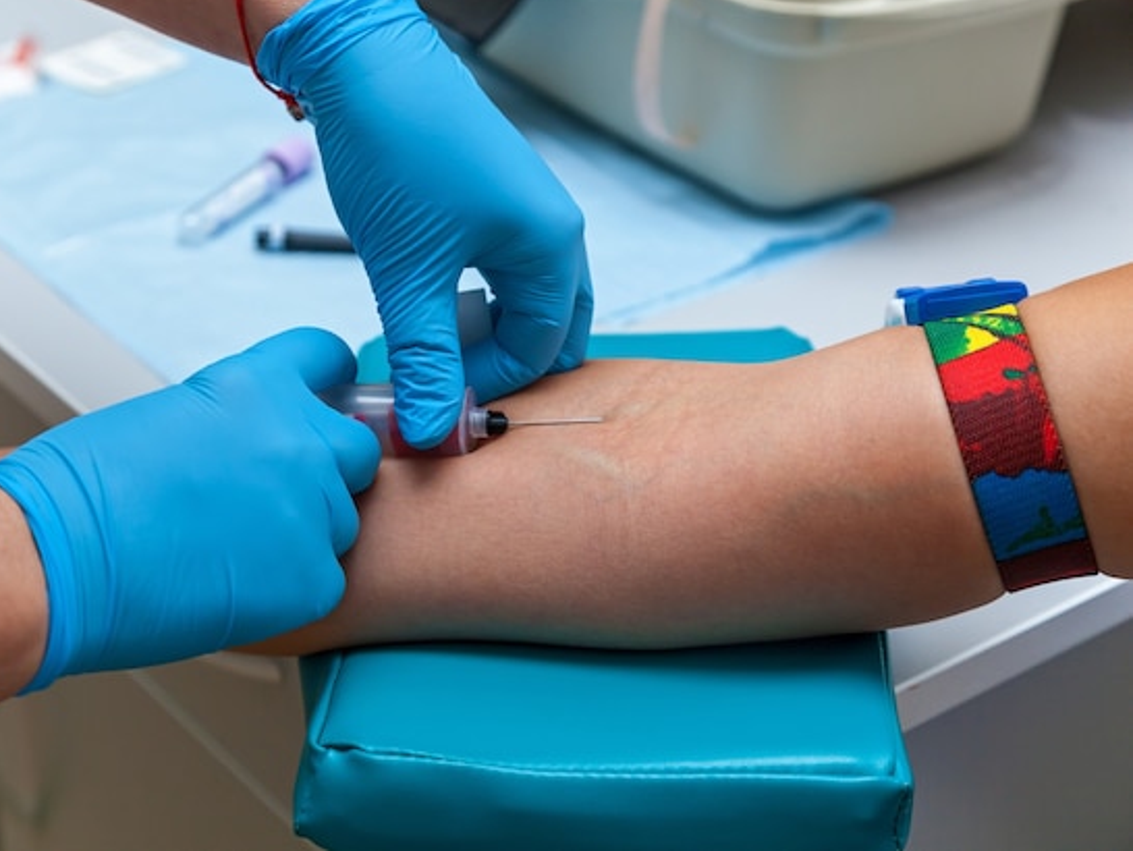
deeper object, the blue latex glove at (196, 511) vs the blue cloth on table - The blue cloth on table.
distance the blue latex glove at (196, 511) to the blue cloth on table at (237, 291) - 205 millimeters.
